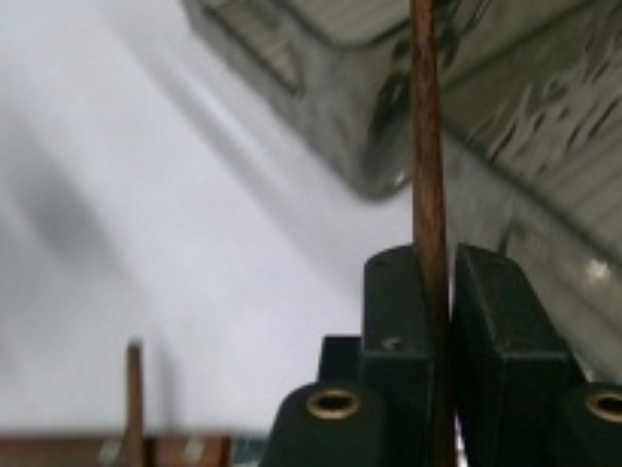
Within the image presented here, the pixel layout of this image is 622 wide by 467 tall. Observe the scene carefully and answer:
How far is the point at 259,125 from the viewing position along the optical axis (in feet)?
0.940

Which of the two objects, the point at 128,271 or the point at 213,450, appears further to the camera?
the point at 128,271

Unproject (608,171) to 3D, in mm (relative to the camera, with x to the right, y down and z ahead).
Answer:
(113, -24, 242)

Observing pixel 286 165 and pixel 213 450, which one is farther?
pixel 286 165

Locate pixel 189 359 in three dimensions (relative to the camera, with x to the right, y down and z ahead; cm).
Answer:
(-4.1, 4.3, 22.9)

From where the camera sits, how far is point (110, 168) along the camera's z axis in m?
0.287

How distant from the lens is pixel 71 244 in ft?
0.876

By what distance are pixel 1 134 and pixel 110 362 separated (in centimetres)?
13.5

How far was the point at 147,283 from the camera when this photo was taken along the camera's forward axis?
25.0 cm

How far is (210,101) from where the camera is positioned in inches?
11.78

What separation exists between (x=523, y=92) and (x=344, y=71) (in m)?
0.056

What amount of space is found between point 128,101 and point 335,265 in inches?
5.28

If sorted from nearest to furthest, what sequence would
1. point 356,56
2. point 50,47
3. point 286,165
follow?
point 356,56 < point 286,165 < point 50,47

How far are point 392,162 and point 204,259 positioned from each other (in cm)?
7.9

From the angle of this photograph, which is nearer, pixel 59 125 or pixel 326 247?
pixel 326 247

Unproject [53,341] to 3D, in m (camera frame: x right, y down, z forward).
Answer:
(-0.091, 0.039, 0.243)

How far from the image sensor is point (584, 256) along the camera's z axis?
0.145 meters

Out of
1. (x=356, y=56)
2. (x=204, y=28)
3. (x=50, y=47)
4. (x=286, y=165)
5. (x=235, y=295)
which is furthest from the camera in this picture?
(x=50, y=47)

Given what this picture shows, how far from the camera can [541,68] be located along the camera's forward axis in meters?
0.197

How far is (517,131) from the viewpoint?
8.41 inches

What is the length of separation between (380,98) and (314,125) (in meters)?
0.048

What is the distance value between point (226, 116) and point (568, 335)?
178 millimetres

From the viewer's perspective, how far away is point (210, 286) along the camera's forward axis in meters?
0.244
